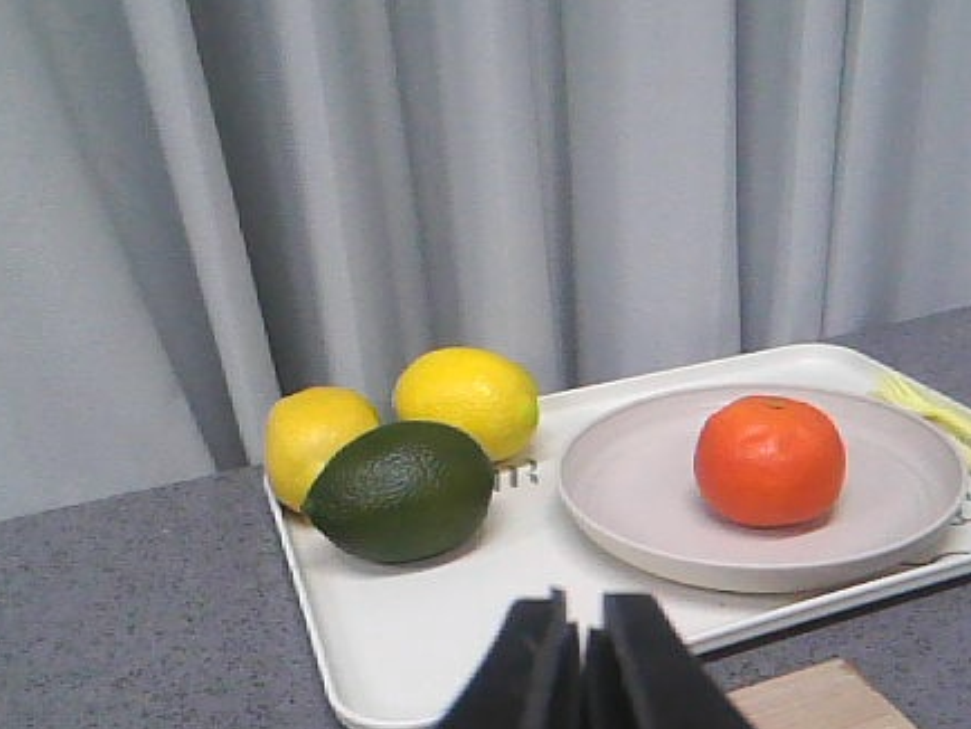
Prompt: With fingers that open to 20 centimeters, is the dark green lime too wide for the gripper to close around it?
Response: no

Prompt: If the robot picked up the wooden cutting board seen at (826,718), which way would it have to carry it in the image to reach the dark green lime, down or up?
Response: up

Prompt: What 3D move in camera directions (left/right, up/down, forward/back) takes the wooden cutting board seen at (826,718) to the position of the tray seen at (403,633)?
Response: left by 16.1 centimeters, up by 1.3 centimeters and forward by 8.3 centimeters

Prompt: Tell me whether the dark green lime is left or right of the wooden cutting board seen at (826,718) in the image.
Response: left

